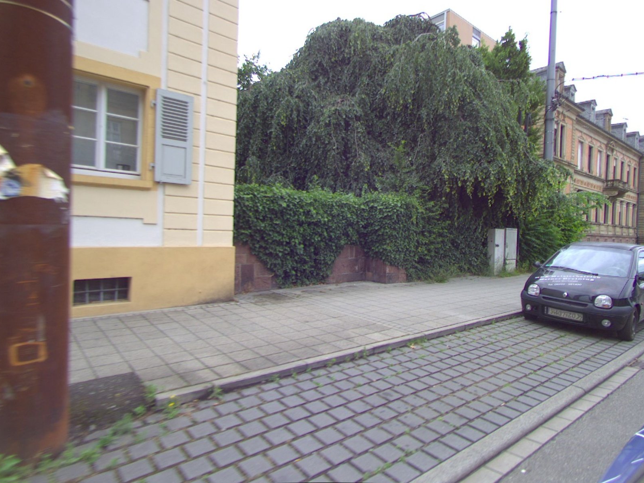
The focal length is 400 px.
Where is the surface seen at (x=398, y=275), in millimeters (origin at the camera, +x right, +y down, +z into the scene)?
(1869, 800, 9731)

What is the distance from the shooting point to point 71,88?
260cm

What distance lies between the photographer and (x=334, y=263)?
30.4 ft

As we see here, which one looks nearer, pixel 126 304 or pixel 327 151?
pixel 126 304

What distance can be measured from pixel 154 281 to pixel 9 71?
4.14 m

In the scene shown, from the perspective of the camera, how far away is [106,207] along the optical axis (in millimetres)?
5649

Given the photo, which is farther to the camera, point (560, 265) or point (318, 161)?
point (318, 161)

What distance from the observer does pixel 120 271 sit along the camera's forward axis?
5.76m

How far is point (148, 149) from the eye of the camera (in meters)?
5.92

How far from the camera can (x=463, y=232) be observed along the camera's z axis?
11.5m

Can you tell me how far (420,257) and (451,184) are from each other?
2027 millimetres

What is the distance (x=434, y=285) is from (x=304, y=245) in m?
3.33

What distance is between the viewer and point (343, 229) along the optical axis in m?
9.25

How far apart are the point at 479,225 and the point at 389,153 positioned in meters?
3.52

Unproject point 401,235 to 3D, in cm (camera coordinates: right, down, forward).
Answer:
(192, -14, 957)

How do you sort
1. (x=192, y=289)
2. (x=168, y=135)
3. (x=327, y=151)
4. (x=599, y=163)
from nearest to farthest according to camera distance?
(x=168, y=135) < (x=192, y=289) < (x=327, y=151) < (x=599, y=163)

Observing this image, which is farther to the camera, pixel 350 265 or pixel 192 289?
pixel 350 265

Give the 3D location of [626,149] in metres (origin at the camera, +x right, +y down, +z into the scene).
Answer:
(32.66, -9.47, 42.32)

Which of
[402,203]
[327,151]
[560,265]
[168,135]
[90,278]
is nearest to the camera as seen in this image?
[90,278]

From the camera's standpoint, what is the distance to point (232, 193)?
685cm

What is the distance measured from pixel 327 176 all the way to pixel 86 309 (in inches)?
264

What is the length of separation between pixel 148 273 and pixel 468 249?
8.80 meters

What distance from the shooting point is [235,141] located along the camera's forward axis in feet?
22.4
